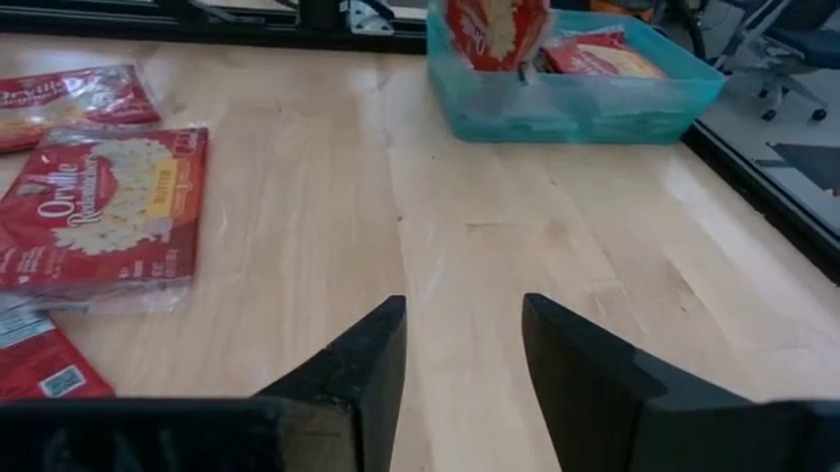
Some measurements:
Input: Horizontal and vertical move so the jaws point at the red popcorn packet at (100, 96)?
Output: left by 276 millimeters / up by 44 millimeters
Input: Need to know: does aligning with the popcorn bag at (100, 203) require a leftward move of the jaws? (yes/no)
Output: yes
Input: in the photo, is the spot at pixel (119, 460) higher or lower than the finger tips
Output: lower
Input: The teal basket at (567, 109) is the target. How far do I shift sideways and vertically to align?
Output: right by 111 millimeters / up by 32 millimeters
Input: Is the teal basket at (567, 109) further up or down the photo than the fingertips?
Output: up
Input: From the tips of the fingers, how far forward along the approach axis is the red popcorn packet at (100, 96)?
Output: 267 millimeters
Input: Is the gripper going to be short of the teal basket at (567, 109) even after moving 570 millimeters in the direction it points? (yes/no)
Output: no
